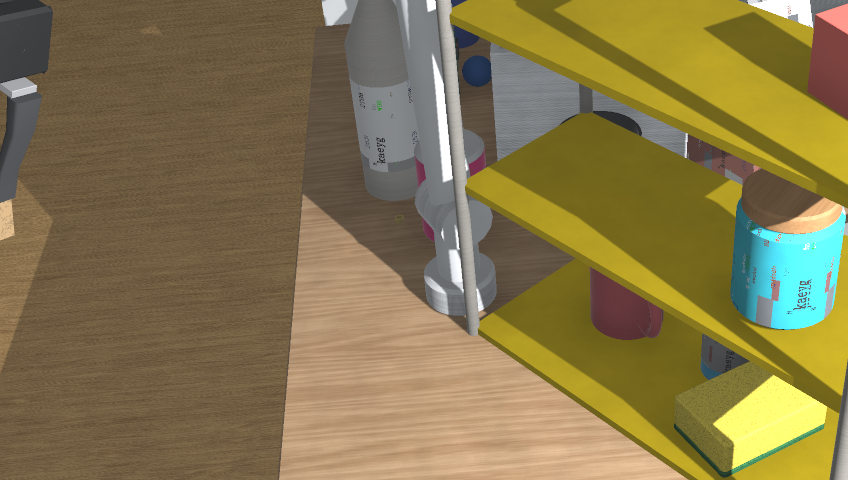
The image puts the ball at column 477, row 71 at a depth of 1.59 meters.
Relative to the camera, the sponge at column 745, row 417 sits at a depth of 1.06 meters.
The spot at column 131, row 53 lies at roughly 3.47 meters from the camera.
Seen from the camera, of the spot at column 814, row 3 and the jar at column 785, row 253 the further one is the spot at column 814, row 3.
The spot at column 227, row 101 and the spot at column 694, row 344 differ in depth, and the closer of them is the spot at column 694, row 344.
